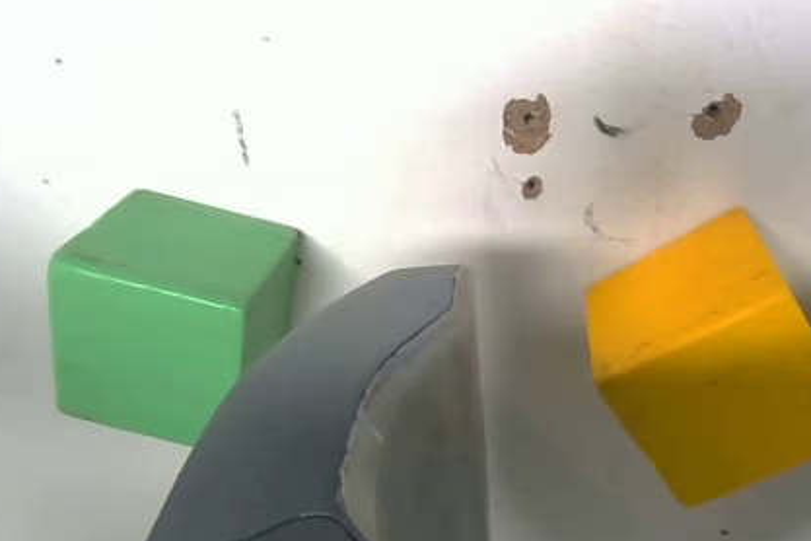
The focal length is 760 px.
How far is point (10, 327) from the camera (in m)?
0.205
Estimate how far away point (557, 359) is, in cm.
19.4
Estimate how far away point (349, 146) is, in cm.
17.0
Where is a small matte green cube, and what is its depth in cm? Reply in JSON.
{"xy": [172, 292], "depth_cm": 15.1}
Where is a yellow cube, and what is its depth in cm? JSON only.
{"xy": [712, 370], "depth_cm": 14.7}
